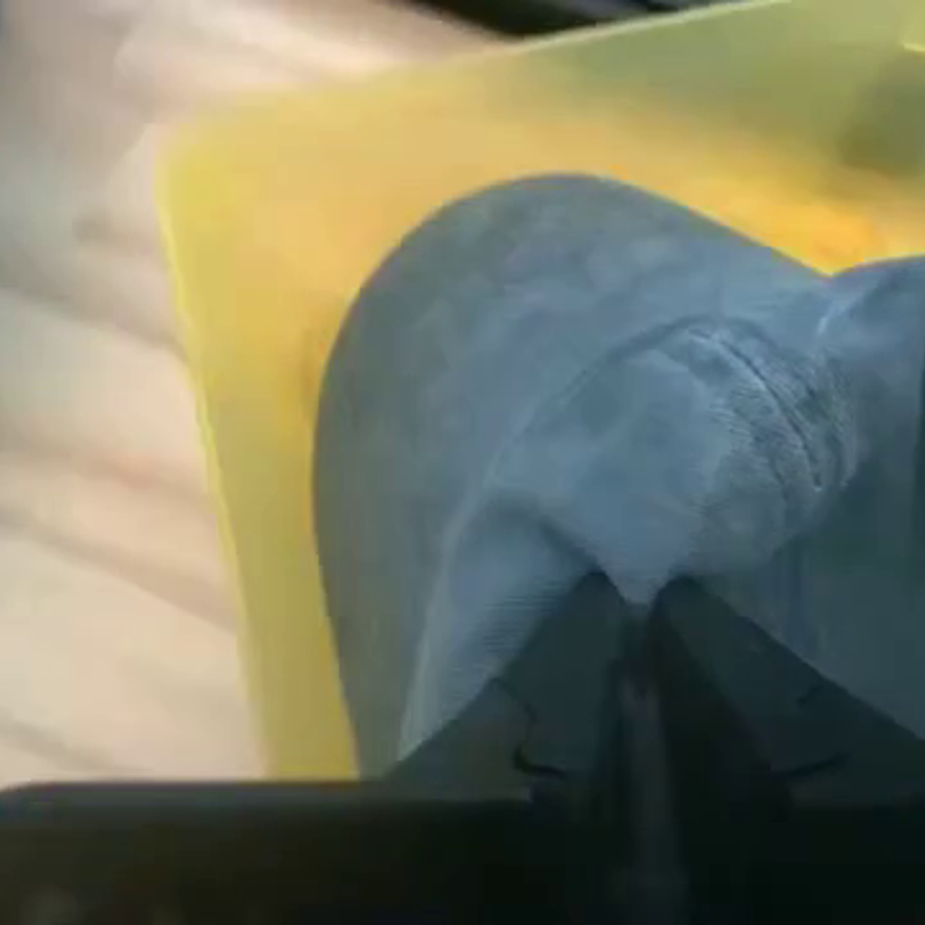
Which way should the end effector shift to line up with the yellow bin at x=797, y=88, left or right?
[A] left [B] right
B
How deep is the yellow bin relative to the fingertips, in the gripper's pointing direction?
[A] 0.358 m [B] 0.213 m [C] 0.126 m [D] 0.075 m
C
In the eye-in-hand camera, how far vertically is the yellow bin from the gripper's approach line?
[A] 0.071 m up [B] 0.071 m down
A
